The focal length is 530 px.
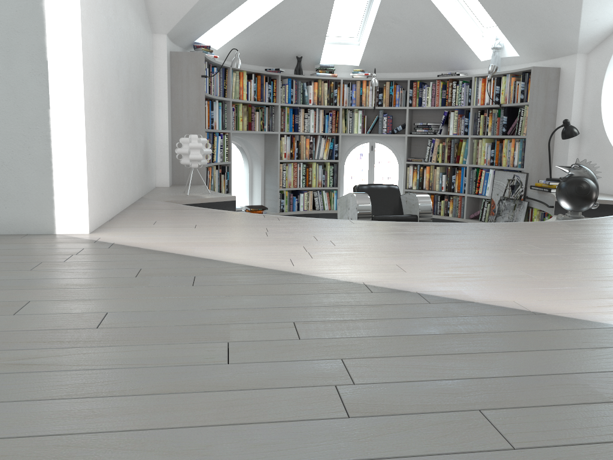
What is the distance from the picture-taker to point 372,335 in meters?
1.40

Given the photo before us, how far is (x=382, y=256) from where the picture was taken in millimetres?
2354

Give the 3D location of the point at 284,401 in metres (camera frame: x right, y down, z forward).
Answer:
(-0.04, 0.37, 1.05)

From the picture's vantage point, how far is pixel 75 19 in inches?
102

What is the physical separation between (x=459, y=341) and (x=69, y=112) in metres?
2.20

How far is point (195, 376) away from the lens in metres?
1.15

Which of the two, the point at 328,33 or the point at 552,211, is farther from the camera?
the point at 328,33

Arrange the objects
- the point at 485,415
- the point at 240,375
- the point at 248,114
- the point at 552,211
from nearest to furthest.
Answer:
1. the point at 485,415
2. the point at 240,375
3. the point at 552,211
4. the point at 248,114

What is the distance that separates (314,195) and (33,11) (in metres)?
5.30

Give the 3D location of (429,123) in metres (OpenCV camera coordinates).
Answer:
(1.70, -1.25, 7.32)

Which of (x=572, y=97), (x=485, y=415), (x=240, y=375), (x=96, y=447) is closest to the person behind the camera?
(x=96, y=447)

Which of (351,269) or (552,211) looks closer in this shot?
(351,269)

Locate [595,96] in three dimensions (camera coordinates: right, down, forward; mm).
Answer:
(3084, -1256, 5654)

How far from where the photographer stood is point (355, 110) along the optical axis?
7.57 meters

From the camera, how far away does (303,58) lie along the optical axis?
7.40m

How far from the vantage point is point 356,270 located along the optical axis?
2098mm

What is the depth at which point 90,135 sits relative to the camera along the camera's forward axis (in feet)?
9.15

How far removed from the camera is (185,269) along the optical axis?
2.06 m

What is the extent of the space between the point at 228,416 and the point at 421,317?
2.47ft

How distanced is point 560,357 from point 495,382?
247 mm

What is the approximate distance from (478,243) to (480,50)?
16.4 ft

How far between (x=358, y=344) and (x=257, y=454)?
0.53m

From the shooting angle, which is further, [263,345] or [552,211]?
[552,211]
